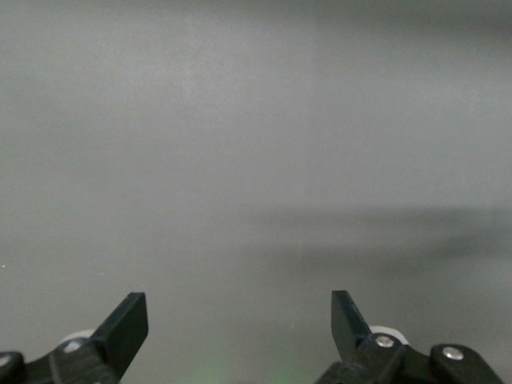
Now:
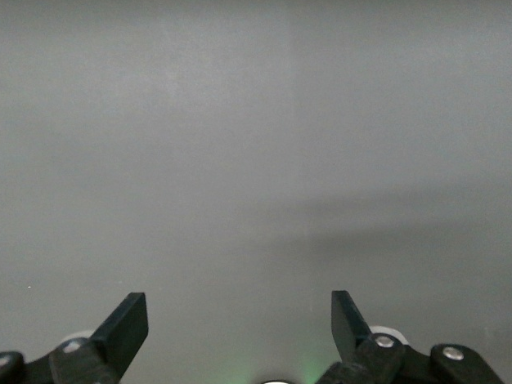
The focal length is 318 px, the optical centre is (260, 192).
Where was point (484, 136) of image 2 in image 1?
[484, 181]
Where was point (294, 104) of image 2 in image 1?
[308, 121]
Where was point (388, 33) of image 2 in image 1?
[408, 67]
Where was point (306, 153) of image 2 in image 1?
[312, 171]
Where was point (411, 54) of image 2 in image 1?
[428, 91]
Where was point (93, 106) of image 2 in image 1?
[104, 90]
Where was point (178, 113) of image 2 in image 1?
[191, 111]
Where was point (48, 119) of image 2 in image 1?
[54, 96]
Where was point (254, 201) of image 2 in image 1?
[253, 211]
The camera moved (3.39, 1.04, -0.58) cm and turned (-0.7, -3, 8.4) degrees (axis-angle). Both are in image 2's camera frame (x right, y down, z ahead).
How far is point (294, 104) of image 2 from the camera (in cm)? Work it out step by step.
Same point in image 1: (308, 121)
Lens distortion: small
Without the rotation = (308, 121) rotated by (0.7, 3, -8.4) degrees = (314, 109)
Shift in x = 314 - 294 = 20 px
Pixels from centre = 314 - 260 = 54 px
Depth = (focal length * move right - pixels from centre * move ahead) / shift = (318 * 3.39 - 54 * (-0.58)) / 20 = (1078.02 - (-31.32)) / 20 = 1109.34 / 20 = 55.5 cm
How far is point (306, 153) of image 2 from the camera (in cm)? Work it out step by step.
Same point in image 1: (312, 171)
Lens distortion: small
Without the rotation = (312, 171) rotated by (0.7, 3, -8.4) degrees = (325, 158)
Shift in x = 325 - 306 = 19 px
Pixels from centre = 325 - 260 = 65 px
Depth = (focal length * move right - pixels from centre * move ahead) / shift = (318 * 3.39 - 65 * (-0.58)) / 19 = (1078.02 - (-37.7)) / 19 = 1115.72 / 19 = 58.7 cm
